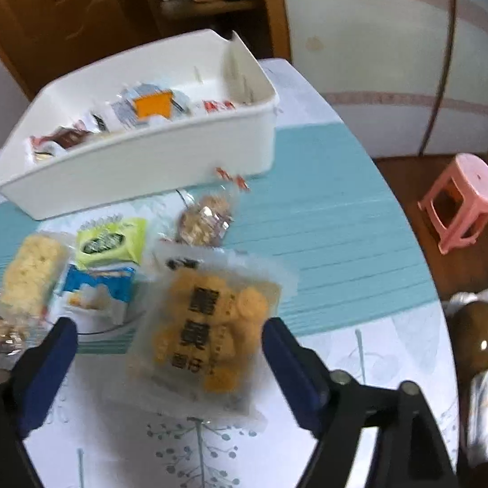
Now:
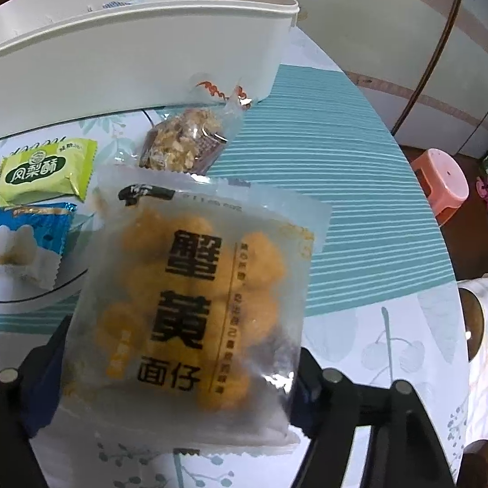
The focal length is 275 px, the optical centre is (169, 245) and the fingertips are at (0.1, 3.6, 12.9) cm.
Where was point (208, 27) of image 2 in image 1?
[210, 132]
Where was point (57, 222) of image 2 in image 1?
[122, 281]
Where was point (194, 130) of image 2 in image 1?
[208, 214]
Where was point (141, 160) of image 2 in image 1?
[176, 237]
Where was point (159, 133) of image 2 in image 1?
[186, 217]
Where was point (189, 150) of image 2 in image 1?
[205, 230]
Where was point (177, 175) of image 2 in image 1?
[199, 249]
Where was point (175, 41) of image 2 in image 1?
[190, 145]
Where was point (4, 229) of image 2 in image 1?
[85, 286]
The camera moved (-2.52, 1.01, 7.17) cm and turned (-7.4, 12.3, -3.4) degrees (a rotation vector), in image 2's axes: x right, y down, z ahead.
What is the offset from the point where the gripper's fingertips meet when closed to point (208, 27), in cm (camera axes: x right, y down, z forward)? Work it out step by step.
In image 1: (210, 132)
Lens distortion: too large to triangulate
Depth by eye ~ 11.8 cm
Right of the camera ~ 2.2 cm
Down from the camera ~ -12.4 cm
Offset = (right, down, depth) - fingertips = (2.2, -12.4, 11.8) - (0.1, 3.6, 12.9) = (2.1, -16.0, -1.1) cm
If I closed now, would that point be between the fingertips? no
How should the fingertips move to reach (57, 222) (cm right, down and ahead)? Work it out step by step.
In image 1: (122, 281)
Lens distortion: too large to triangulate
Depth by eye ~ 13.5 cm
Right of the camera ~ -5.9 cm
Down from the camera ~ -1.3 cm
Offset = (right, down, depth) - fingertips = (-5.9, -1.3, 13.5) - (0.1, 3.6, 12.9) = (-6.0, -4.9, 0.6) cm
If I closed now, would that point be between the fingertips? no
